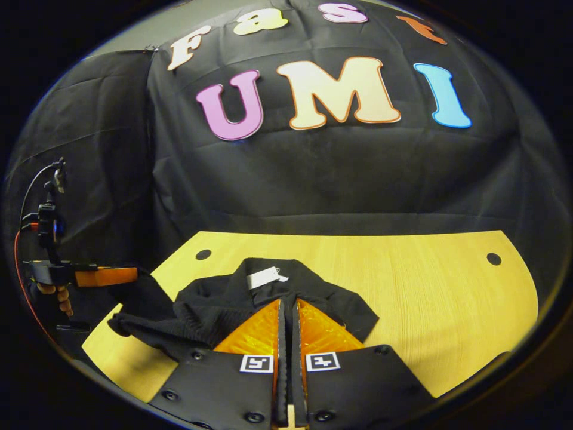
Does the spot at pixel (x=276, y=275) lie farther from the camera than the spot at pixel (x=273, y=307)?
Options: No | Yes
-> Yes
What is the distance between the garment @ (x=227, y=298) and the table @ (x=441, y=286), measured point to point?
Options: 10.9 cm | 45.9 cm | 22.4 cm
-> 45.9 cm
Please report the distance between the lens and the table @ (x=441, y=286).
Options: 17.1 cm | 47.5 cm | 28.5 cm
-> 28.5 cm
From the viewpoint of this shot, is the garment @ (x=227, y=298) under 20 cm away?
Options: Yes | No
-> No
From the spot at pixel (x=326, y=344), how far is the spot at pixel (x=357, y=291)?
Options: 32.0 cm | 48.7 cm
-> 32.0 cm
Range to the spot at pixel (x=274, y=251)?
Options: 29.0 cm | 53.6 cm | 99.0 cm
-> 53.6 cm
